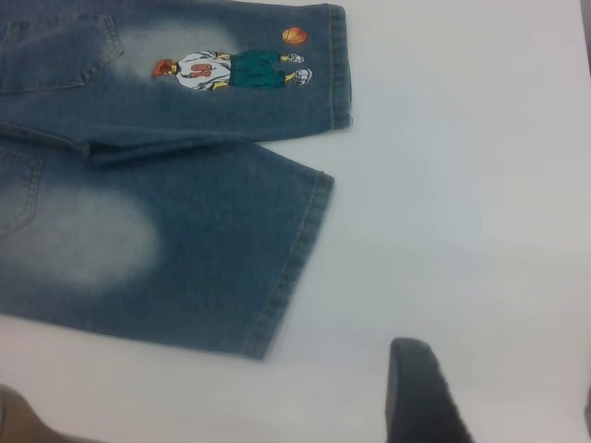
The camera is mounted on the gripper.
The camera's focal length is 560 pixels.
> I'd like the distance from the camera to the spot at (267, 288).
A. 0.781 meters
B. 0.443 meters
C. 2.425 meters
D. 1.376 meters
B.
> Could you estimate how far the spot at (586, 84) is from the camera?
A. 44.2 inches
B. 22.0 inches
B.
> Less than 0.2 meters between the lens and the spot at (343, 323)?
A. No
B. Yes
A.
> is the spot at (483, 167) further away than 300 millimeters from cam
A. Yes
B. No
A.
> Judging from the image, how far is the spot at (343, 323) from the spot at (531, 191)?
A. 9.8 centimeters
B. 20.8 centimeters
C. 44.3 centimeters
B.
